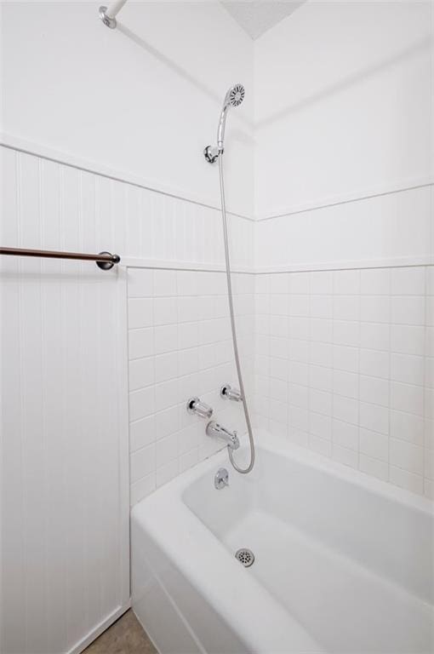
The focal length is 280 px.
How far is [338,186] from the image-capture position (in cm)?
117

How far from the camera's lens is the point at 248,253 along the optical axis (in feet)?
4.75

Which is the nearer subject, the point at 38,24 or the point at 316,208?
the point at 38,24

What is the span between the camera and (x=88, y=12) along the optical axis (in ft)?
2.81

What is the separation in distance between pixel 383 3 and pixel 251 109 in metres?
0.59

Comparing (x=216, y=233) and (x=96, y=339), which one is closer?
(x=96, y=339)

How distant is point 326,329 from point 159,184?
35.4 inches

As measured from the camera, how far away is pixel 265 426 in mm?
1489

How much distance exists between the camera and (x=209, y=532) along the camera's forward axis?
871mm

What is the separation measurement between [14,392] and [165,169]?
90 cm

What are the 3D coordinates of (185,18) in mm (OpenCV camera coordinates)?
(-128, -1234, 1126)

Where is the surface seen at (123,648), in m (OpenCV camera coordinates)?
(-0.30, 1.05, 0.92)

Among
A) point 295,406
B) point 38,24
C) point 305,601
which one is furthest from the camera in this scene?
point 295,406

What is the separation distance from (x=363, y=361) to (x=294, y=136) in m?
1.05

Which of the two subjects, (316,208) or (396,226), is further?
(316,208)

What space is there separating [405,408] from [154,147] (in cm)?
134

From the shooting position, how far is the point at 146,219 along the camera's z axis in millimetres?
1018

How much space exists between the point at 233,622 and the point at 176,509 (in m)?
0.39

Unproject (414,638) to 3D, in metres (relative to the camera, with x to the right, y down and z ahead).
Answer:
(0.61, 0.96, 0.87)

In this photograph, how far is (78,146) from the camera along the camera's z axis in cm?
85

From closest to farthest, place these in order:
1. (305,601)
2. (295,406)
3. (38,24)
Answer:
(38,24) → (305,601) → (295,406)

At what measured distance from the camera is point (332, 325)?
1212mm

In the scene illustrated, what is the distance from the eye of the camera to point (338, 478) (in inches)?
45.1
